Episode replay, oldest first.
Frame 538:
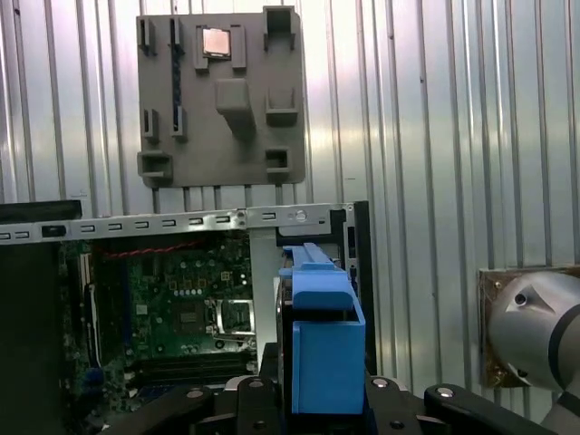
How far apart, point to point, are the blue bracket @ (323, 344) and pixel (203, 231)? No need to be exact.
23 cm
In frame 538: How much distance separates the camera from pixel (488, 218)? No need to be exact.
48 cm
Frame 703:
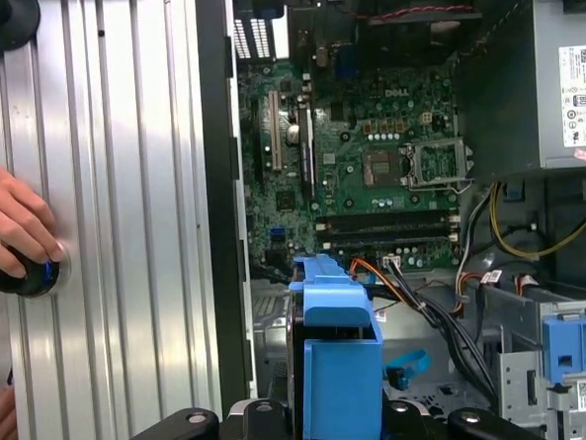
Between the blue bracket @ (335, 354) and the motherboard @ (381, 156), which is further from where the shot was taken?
the motherboard
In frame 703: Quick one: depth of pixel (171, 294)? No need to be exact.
47 cm
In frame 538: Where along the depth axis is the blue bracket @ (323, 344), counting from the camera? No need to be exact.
10 cm
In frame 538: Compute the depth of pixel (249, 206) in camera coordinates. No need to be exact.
47 cm
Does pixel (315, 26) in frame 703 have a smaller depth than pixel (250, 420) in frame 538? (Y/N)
N
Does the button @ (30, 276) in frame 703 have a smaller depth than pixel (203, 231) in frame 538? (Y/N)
N
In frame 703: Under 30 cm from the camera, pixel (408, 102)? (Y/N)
N
